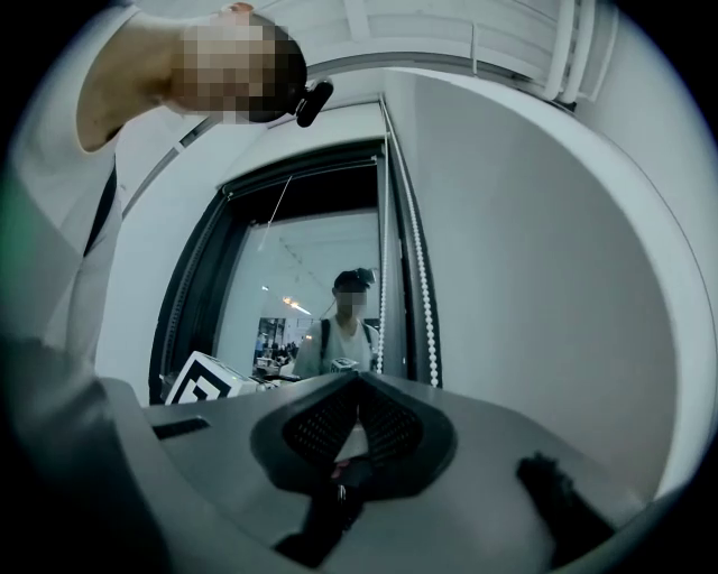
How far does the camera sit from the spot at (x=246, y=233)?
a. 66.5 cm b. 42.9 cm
a
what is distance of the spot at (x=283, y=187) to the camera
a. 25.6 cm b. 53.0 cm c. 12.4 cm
b
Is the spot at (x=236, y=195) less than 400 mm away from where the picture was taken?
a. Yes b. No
b
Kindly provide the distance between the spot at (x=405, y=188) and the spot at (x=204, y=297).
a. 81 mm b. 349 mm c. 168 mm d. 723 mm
d
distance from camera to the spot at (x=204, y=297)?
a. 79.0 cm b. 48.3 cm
b
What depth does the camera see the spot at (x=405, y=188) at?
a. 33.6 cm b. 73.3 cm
a
